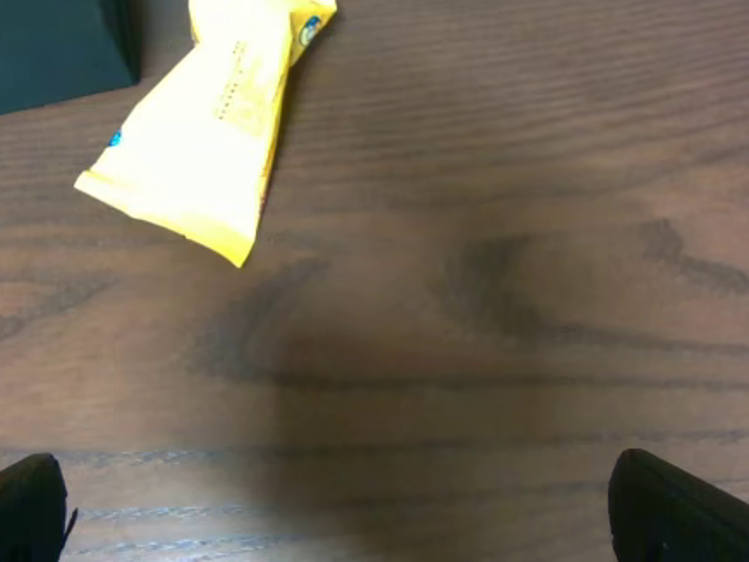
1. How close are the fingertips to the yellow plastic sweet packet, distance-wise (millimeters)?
I'd put it at 144 millimeters.
